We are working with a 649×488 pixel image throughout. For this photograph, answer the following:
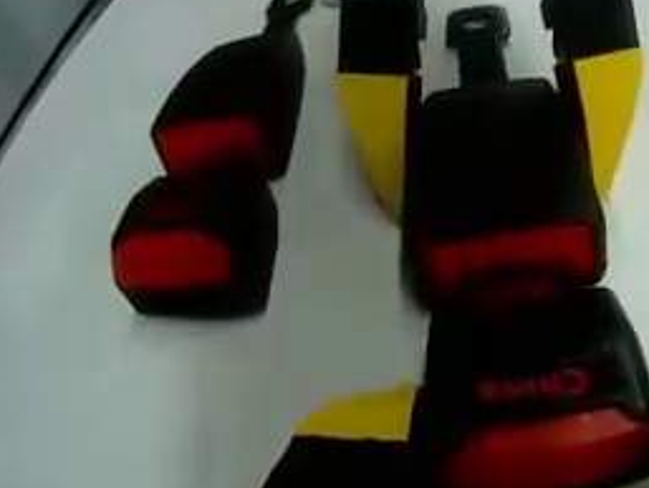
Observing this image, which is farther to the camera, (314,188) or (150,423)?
(314,188)

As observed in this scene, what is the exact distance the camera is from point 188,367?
0.545 feet

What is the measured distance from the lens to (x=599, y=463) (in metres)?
0.094

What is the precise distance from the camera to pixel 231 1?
0.330 meters

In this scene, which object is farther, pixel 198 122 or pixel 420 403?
pixel 198 122

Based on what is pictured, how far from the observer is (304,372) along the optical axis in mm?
153

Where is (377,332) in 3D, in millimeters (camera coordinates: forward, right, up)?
(152, 14, -25)

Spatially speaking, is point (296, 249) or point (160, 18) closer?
point (296, 249)

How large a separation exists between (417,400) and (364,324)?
0.162ft

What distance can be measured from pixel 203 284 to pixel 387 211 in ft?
0.215

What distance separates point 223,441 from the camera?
14.8 centimetres

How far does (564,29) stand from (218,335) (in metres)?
0.142

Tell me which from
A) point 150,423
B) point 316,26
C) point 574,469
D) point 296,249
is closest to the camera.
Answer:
point 574,469

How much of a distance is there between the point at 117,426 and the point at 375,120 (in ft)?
0.428

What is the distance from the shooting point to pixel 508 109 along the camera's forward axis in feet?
0.487

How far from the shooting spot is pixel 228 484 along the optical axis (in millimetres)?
139

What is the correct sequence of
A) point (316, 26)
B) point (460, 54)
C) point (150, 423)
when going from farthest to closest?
1. point (316, 26)
2. point (460, 54)
3. point (150, 423)

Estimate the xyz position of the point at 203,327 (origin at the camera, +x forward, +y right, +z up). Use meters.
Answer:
(0.173, -0.041, -0.028)

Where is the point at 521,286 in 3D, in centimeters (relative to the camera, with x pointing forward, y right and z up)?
(12.5, 4.8, -1.1)

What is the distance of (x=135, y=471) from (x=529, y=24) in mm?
246

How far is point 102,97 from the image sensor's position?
11.77 inches

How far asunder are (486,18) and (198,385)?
191 millimetres

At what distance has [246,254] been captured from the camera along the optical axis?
0.525ft
